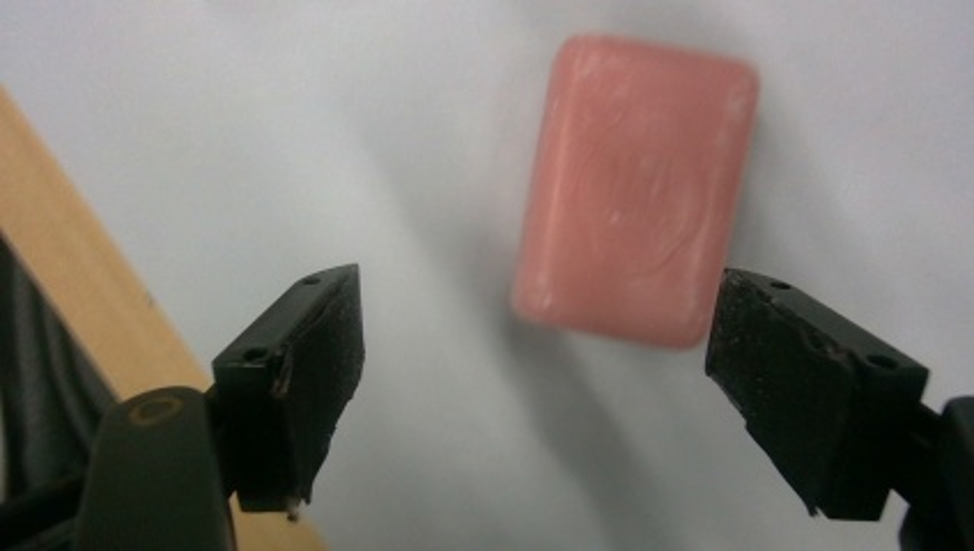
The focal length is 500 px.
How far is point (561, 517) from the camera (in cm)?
16.5
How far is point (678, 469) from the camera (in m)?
0.163
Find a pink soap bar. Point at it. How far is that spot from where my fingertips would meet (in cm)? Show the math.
Where the fingertips would meet: at (525, 304), depth: about 11.2 cm
Pink soap bar: at (651, 102), depth: about 12.5 cm
Forward = object depth - fingertip depth = 12.5 - 11.2 = 1.3 cm
Right of the fingertips: about 3.3 cm
Down from the fingertips: about -5.0 cm
Total distance = sqrt(forward^2 + right^2 + down^2) = sqrt(1.3^2 + 3.3^2 + (-5.0)^2) = 6.1 cm
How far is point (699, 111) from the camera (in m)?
0.125
